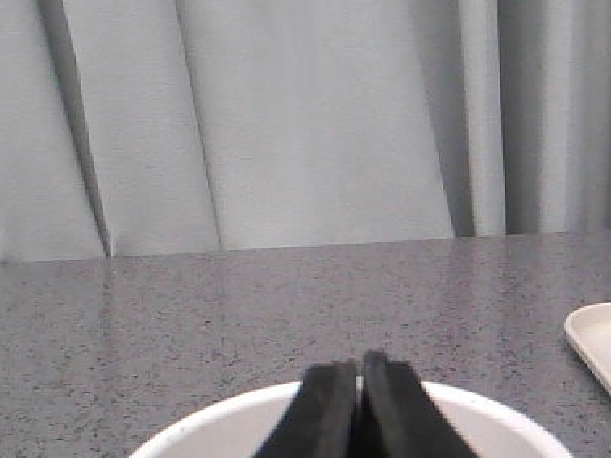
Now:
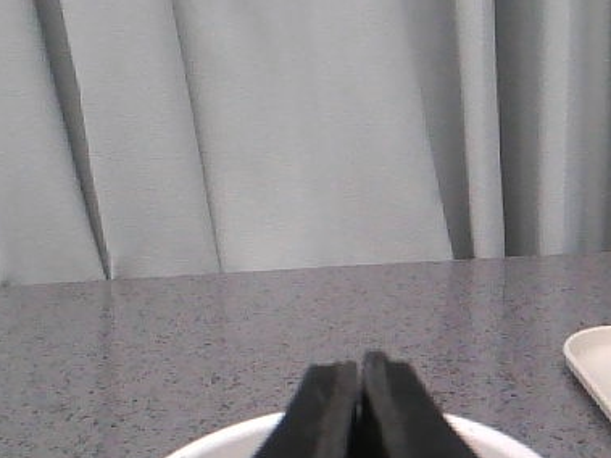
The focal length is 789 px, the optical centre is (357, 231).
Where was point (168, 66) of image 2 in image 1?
[167, 42]
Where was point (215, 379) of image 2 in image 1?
[215, 356]
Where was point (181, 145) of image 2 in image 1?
[180, 122]
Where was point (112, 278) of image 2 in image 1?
[112, 255]
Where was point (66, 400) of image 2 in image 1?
[67, 376]
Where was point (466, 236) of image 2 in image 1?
[467, 214]
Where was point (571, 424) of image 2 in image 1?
[572, 400]
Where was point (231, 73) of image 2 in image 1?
[230, 49]
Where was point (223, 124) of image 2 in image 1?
[222, 101]
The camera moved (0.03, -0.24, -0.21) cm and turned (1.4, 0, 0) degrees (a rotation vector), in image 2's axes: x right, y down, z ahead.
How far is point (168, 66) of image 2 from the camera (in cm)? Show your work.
In image 1: (167, 42)
Lens distortion: small
Corrected for the turn = (167, 42) rotated by (-1.4, 0, 0) degrees = (168, 62)
Shift in y = 62 - 66 = -4 px, too small to triangulate
Depth by eye ≈ 58.8 cm
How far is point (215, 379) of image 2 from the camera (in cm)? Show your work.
In image 1: (215, 356)
Lens distortion: small
Corrected for the turn = (215, 356) rotated by (-1.4, 0, 0) degrees = (214, 376)
Shift in y = 376 - 379 = -3 px, too small to triangulate
Depth by eye ≈ 43.8 cm
